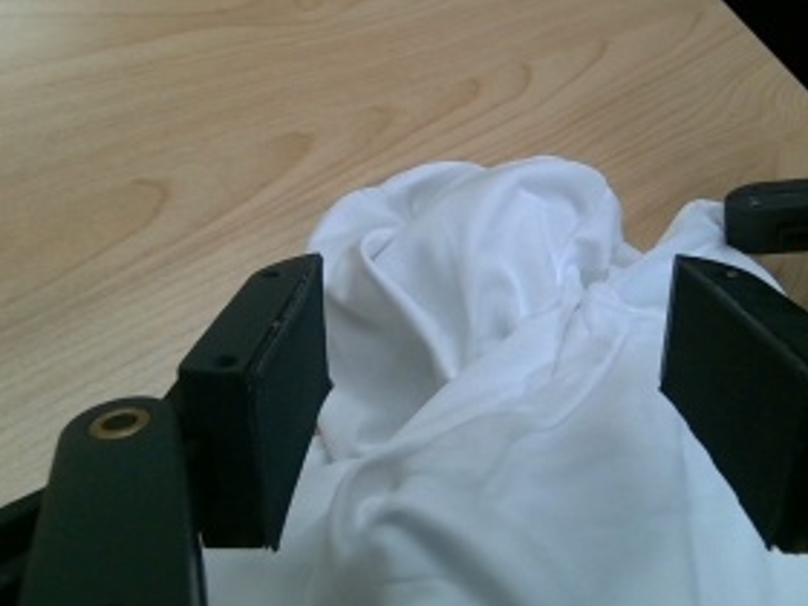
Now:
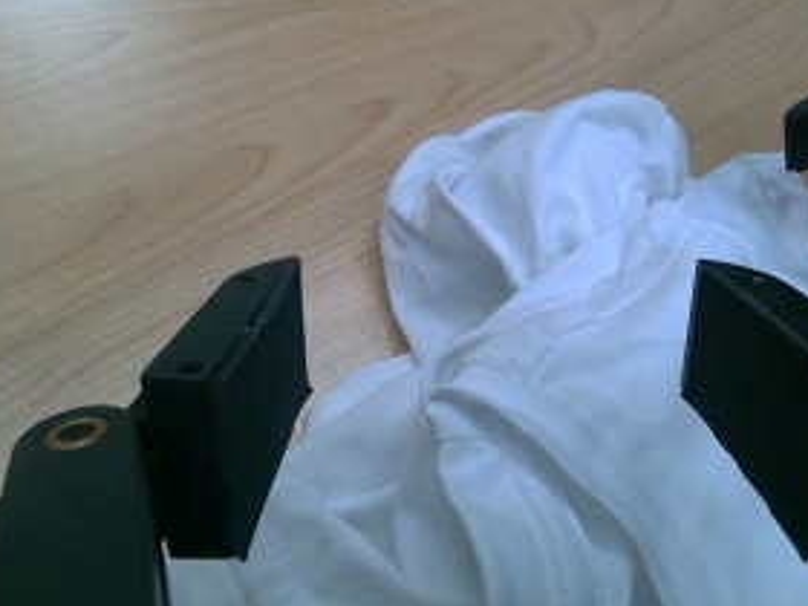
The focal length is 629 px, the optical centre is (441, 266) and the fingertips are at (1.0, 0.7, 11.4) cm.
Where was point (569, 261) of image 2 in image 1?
[504, 348]
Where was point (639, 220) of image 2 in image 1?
[575, 303]
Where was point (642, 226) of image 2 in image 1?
[578, 311]
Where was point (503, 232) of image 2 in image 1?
[431, 310]
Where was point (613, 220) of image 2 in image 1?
[549, 303]
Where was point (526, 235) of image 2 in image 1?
[457, 315]
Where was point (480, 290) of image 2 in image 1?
[405, 370]
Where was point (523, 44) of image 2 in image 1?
[457, 82]
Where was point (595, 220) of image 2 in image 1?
[531, 303]
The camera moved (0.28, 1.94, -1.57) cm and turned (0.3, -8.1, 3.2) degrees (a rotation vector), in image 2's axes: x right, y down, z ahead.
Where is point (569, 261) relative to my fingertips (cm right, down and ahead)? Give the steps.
Same point in image 1: (504, 348)
Lens distortion: small
With the camera's turn undone = (504, 348) rotated by (-0.3, 8.1, -3.2) degrees = (601, 347)
Parallax in y = 347 - 261 = 86 px
Pixels from centre = 347 - 266 = 81 px
Depth = (focal length * move down - pixels from centre * move ahead) / parallax = (629 * 1.94 - 81 * (-1.57)) / 86 = (1220.26 - (-127.17)) / 86 = 1347.43 / 86 = 15.7 cm
Right of the camera = (x - centre x) * depth / focal length = (569 - 441) * 15.7 / 629 = 3.2 cm
Down from the camera = (y - centre y) * depth / focal length = (261 - 266) * 15.7 / 629 = -0.1 cm
From the fingertips = (right, down, depth) - fingertips = (3.2, -0.1, 15.7) - (1.0, 0.7, 11.4) = (2.2, -0.8, 4.3) cm
Would closing now pinch that exact spot? no
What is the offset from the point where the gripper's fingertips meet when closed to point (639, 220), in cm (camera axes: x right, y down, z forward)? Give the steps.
Same point in image 1: (575, 303)
Lens distortion: small
With the camera's turn undone = (575, 303) rotated by (-0.3, 8.1, -3.2) degrees = (674, 298)
Parallax in y = 298 - 220 = 78 px
Pixels from centre = 298 - 266 = 32 px
Depth = (focal length * move down - pixels from centre * move ahead) / parallax = (629 * 1.94 - 32 * (-1.57)) / 78 = (1220.26 - (-50.24)) / 78 = 1270.5 / 78 = 16.3 cm
Right of the camera = (x - centre x) * depth / focal length = (639 - 441) * 16.3 / 629 = 5.1 cm
Down from the camera = (y - centre y) * depth / focal length = (220 - 266) * 16.3 / 629 = -1.2 cm
From the fingertips = (right, down, depth) - fingertips = (5.1, -1.2, 16.3) - (1.0, 0.7, 11.4) = (4.1, -1.9, 4.9) cm
Would closing now pinch that exact spot? no
